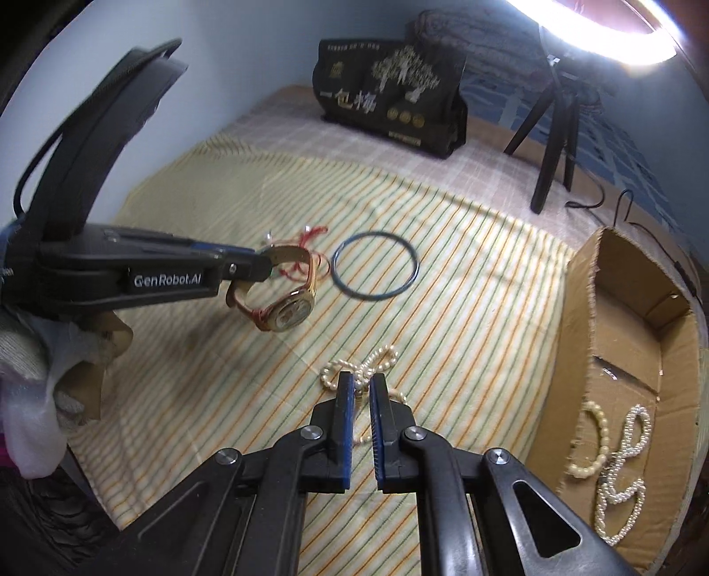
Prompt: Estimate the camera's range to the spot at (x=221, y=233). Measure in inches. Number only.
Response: 9.9

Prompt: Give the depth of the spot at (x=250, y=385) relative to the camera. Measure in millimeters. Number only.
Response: 181

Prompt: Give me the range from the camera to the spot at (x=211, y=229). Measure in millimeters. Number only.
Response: 256

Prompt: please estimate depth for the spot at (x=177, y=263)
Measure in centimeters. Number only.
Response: 8.6

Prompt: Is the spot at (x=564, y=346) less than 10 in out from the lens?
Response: Yes

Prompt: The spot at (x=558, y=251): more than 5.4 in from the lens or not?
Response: Yes

